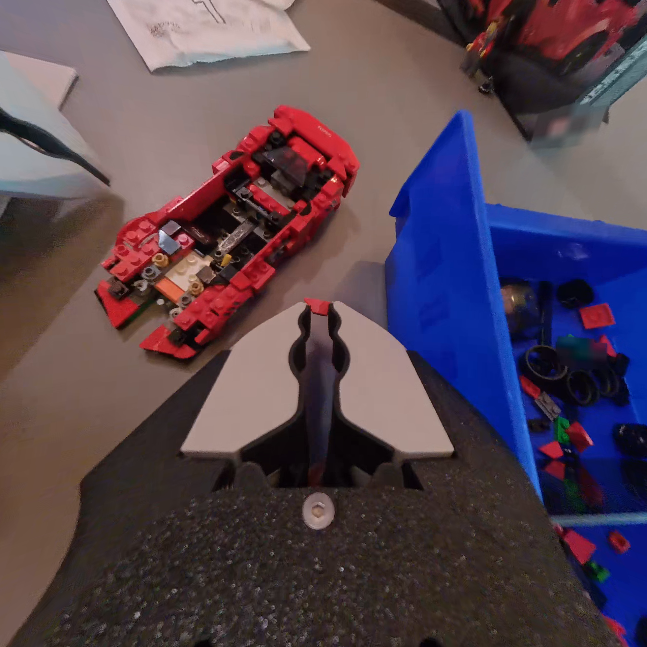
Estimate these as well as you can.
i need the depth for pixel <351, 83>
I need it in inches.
9.5
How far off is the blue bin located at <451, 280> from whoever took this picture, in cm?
10.0
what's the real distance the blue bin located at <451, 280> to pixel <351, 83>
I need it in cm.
24.4
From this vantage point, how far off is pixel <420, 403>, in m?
0.075
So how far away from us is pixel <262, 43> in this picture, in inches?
8.7
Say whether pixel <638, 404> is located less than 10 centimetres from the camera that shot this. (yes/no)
no
